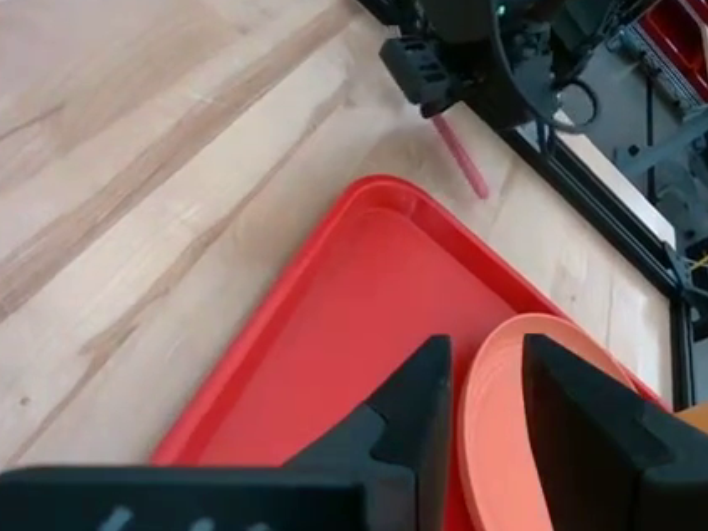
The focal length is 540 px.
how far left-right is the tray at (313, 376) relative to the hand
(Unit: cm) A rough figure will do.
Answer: 9 centimetres left
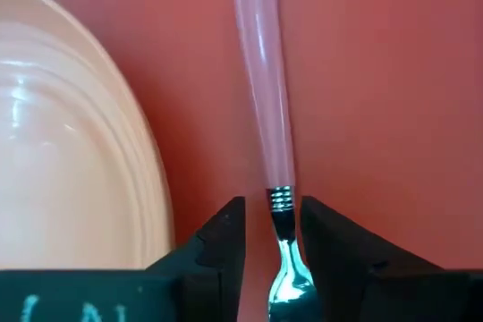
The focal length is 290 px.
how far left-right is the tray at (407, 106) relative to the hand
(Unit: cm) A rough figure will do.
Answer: 5 centimetres right
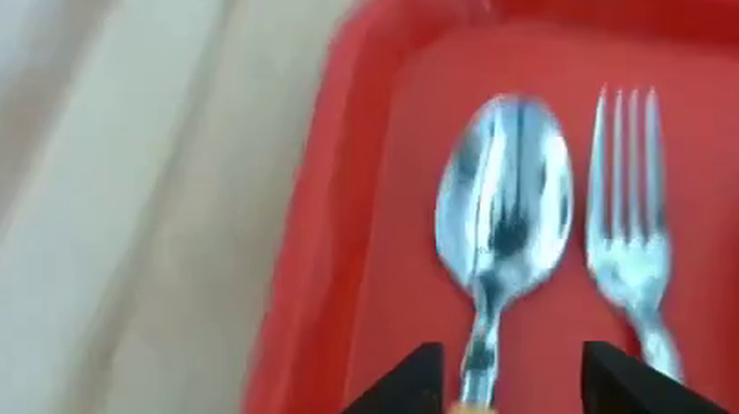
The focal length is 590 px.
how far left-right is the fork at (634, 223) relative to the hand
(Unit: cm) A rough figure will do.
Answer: 5 centimetres right
